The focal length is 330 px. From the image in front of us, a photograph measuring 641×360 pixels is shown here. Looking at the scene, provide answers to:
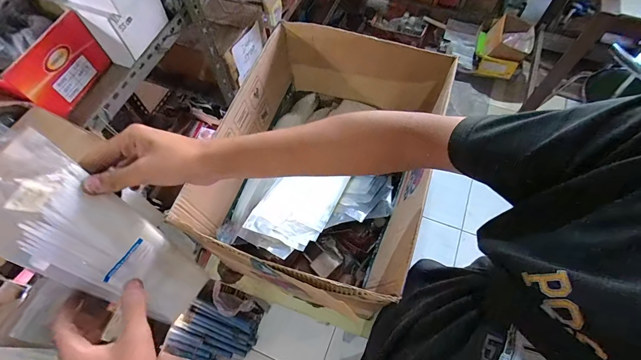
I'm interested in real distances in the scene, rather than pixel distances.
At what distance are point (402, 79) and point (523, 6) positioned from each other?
1.835 m

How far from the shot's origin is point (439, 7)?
2.003 m

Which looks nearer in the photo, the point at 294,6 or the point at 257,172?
the point at 257,172

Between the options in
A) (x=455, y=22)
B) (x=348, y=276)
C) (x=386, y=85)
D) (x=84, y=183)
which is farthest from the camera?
(x=455, y=22)

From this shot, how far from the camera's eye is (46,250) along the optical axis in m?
0.320

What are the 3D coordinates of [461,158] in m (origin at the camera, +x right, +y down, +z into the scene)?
(0.139, -0.022, 0.321)

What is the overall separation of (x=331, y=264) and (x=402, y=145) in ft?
1.015

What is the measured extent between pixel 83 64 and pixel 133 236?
0.343m

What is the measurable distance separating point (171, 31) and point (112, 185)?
0.409 metres

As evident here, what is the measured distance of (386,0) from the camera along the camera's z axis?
6.633 ft

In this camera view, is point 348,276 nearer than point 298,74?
Yes

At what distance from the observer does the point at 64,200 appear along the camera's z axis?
1.060 ft

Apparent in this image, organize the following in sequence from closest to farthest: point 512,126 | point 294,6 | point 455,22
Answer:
point 512,126, point 294,6, point 455,22

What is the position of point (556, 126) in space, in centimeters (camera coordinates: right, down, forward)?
(19.6, -4.4, 27.0)

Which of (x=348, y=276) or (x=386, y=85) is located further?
(x=386, y=85)

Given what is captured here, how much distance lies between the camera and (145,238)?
0.415m

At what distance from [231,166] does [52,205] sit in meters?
0.172

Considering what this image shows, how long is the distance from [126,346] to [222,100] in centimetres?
67.1

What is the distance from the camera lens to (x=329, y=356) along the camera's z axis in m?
1.295

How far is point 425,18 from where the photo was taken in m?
2.047

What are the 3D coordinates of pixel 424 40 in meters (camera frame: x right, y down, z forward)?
(0.659, -0.890, 2.068)

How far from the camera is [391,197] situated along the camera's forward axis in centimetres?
63.5

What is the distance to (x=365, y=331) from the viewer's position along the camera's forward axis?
0.674 m
